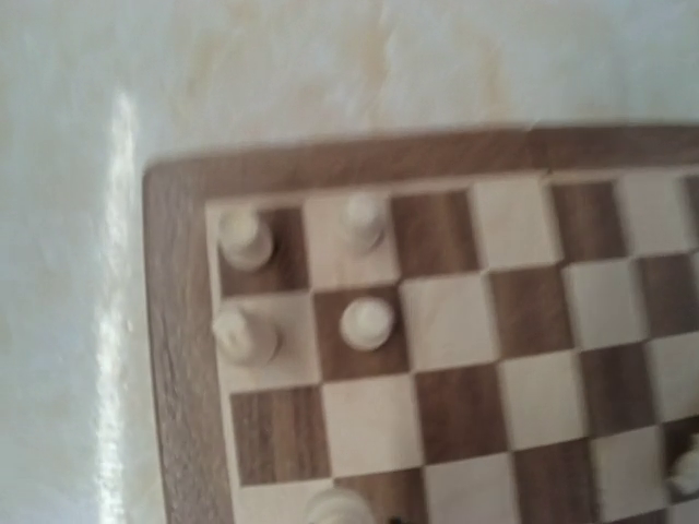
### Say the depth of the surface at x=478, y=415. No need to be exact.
7 inches

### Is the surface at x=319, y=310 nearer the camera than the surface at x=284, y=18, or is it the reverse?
the surface at x=319, y=310

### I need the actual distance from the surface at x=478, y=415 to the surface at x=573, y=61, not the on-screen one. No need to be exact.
7 inches

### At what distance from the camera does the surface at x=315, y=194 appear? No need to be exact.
7 inches

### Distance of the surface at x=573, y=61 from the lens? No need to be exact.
9 inches

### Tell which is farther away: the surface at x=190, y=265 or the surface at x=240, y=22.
the surface at x=240, y=22

